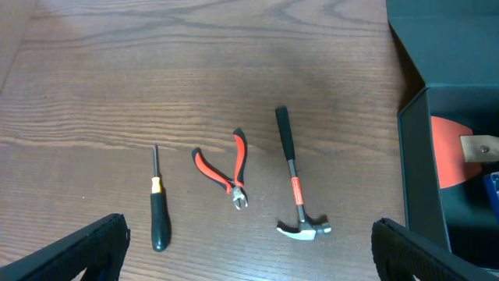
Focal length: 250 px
<question>Which side of the hammer near (x=310, y=227) would I tap, left or right as seen in the image, to move it closer to the screwdriver near (x=160, y=223)?
(A) right
(B) left</question>
<answer>(A)</answer>
<question>If the robot turns its camera a little to the right, does the screwdriver near (x=160, y=223) move toward the middle of the view?
(A) yes
(B) no</question>
<answer>(B)</answer>
<question>When the pliers near (x=232, y=186) and the hammer near (x=310, y=227) are slid together sideways, which edge of the hammer near (x=310, y=227) makes contact, left or right?
(A) left
(B) right</question>
<answer>(A)</answer>
